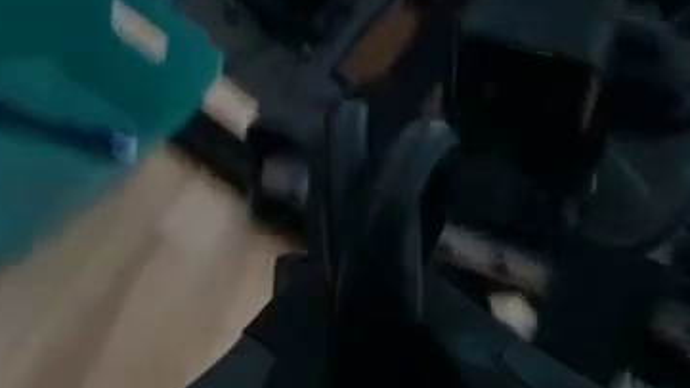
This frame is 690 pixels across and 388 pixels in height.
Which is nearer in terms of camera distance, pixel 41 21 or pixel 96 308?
pixel 96 308

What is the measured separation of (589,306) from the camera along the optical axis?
0.20 metres

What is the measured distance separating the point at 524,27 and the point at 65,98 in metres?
0.48

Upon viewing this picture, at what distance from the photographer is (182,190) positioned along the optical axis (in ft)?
1.89

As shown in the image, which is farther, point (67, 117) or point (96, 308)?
point (67, 117)

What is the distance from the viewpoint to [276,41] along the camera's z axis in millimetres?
3287

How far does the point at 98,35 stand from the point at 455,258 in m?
0.45

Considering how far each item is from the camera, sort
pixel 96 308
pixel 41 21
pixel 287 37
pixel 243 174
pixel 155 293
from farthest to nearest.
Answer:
1. pixel 287 37
2. pixel 243 174
3. pixel 41 21
4. pixel 155 293
5. pixel 96 308

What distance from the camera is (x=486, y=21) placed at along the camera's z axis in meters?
0.20

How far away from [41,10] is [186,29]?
4.91 inches

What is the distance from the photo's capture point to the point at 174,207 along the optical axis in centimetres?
55.5

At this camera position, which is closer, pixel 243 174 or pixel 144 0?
pixel 144 0

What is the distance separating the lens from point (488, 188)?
0.742 feet

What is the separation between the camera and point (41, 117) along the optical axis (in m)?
0.49

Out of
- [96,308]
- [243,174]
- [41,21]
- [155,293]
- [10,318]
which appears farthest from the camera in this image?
[243,174]

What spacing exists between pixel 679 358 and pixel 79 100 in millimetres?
525

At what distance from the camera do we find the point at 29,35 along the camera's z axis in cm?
52.6

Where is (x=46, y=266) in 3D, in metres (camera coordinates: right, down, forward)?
(-0.211, 0.051, 0.426)

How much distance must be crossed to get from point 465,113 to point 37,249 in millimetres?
341

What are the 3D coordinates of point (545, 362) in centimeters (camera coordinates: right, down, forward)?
(2.3, 1.9, 7.2)

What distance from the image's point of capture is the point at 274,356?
0.229 feet

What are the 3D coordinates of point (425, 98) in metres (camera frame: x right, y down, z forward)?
(0.070, -0.084, 0.547)

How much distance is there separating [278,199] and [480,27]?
43.9 centimetres
